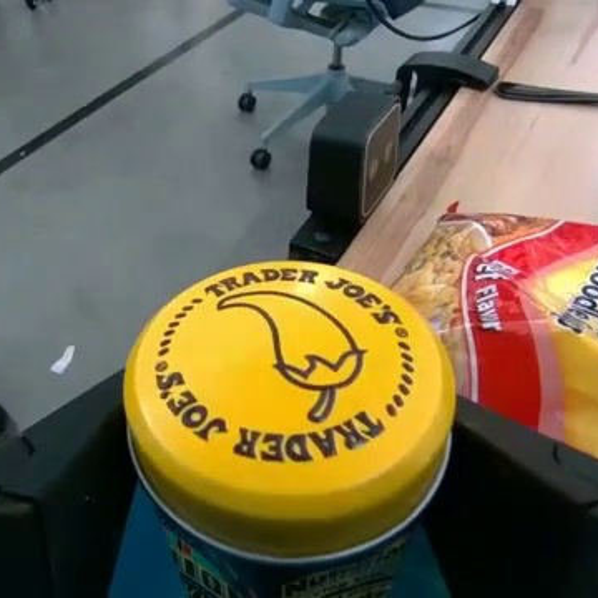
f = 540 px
**Question:** Scanning the picture left to right like English text, which would you reach first, the ramen packet located at [597, 366] or the yellow lid?
**Answer:** The yellow lid.

**Question:** Should someone who says the ramen packet located at [597, 366] appears left of the gripper in the wrist camera view be corrected?
**Answer:** Yes.

**Question:** If they were exactly equal in size, which would fill more of the frame: the ramen packet located at [597, 366] or the yellow lid?
**Answer:** The yellow lid.

